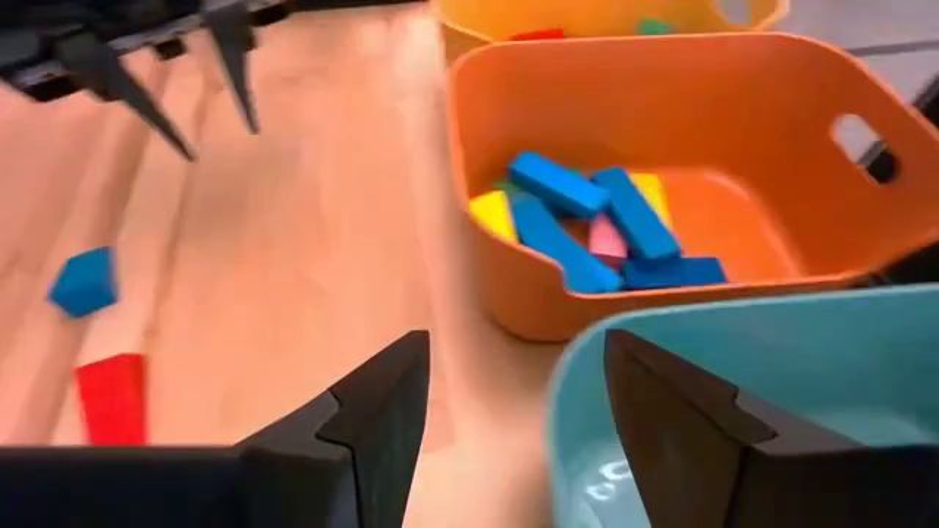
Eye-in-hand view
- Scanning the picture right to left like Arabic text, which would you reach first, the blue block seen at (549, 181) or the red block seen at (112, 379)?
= the blue block
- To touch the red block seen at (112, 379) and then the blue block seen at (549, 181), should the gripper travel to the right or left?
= right
